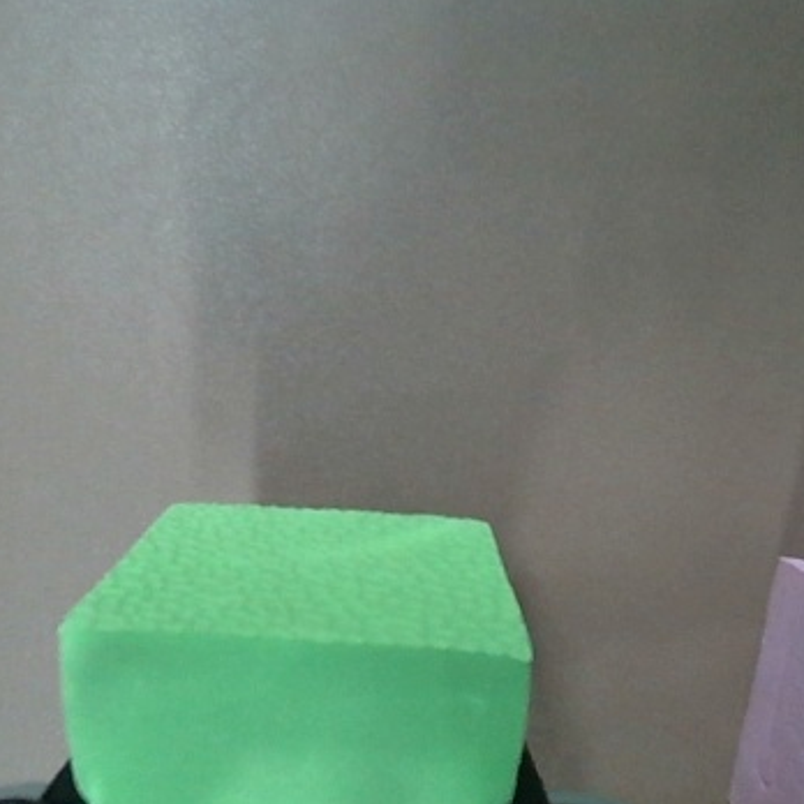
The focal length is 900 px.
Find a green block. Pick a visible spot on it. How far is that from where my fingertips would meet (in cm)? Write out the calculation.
Where the fingertips would meet: pixel (311, 768), depth ≈ 16.4 cm
Green block: pixel (296, 685), depth ≈ 11.2 cm
Forward = object depth − fingertip depth = 11.2 − 16.4 = -5.2 cm
Right of the fingertips ≈ 0.2 cm
Down from the fingertips ≈ -3.0 cm
Total distance = √(forward² + right² + down²) = √((-5.2)² + 0.2² + (-3.0)²) = 6.0 cm
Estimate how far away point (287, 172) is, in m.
0.212
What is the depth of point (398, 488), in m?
0.217
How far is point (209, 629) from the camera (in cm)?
11.2
